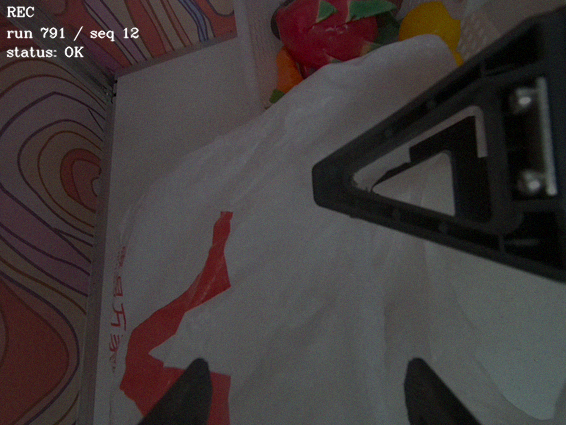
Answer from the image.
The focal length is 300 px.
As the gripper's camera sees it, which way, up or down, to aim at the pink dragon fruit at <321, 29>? Up
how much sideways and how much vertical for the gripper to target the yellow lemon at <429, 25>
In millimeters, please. Right 133 millimetres and up 104 millimetres
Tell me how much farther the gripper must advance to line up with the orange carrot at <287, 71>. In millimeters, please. 346 millimetres
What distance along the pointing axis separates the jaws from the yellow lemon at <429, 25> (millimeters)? 303 millimetres
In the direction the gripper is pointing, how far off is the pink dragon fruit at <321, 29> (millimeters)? 345 millimetres
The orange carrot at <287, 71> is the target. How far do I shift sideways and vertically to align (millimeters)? Left 19 millimetres and up 59 millimetres
